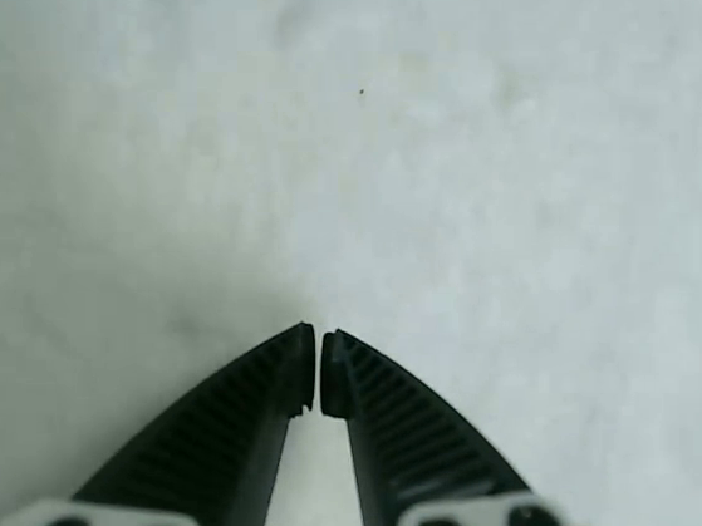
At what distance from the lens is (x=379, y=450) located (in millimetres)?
93

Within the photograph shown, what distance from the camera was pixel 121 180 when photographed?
133 mm

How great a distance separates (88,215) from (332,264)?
0.189ft

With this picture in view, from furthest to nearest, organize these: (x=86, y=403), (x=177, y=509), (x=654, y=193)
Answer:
(x=654, y=193)
(x=86, y=403)
(x=177, y=509)

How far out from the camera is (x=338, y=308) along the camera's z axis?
0.138 m

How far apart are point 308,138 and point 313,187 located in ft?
0.040

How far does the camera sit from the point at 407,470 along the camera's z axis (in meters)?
0.089

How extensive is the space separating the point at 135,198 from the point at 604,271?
118mm

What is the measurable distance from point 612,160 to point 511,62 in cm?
3.7

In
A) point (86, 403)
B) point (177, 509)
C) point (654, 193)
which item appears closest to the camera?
point (177, 509)

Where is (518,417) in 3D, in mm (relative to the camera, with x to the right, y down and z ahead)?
(42, 39, 141)

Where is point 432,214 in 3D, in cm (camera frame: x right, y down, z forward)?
(2.1, -1.2, 14.2)

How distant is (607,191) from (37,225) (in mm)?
140

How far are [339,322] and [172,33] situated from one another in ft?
0.263

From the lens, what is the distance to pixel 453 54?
0.146m

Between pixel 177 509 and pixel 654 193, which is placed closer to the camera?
pixel 177 509

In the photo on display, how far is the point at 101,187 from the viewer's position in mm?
132

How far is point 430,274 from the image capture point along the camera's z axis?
0.141 m

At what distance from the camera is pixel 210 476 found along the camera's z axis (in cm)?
8.6

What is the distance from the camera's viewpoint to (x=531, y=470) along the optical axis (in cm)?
14.1

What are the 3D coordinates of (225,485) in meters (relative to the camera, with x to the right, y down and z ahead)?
(-0.019, 0.034, 0.085)

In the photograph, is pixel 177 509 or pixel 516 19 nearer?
pixel 177 509

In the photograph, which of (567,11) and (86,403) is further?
(567,11)
